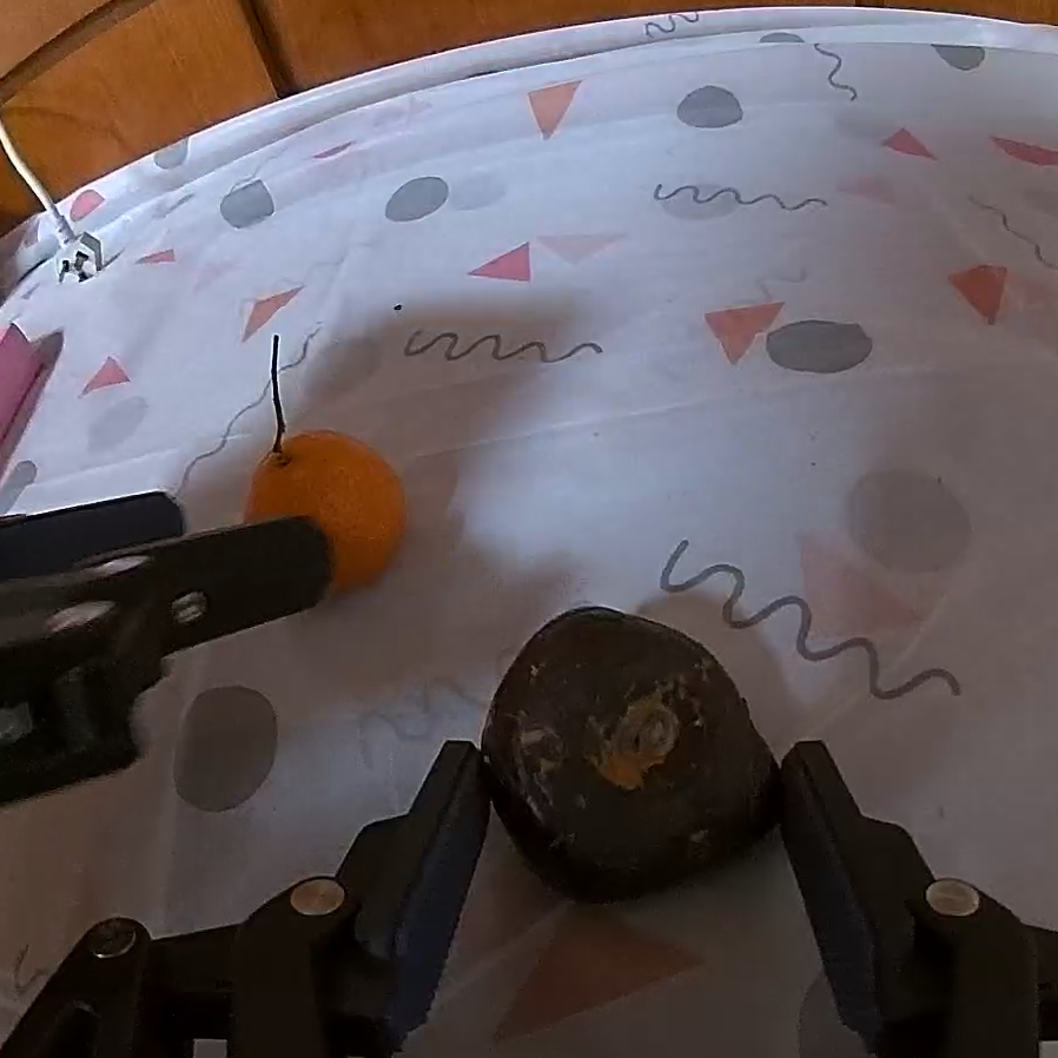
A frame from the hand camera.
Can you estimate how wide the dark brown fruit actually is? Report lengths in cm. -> 4.4 cm
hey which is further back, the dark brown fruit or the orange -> the orange
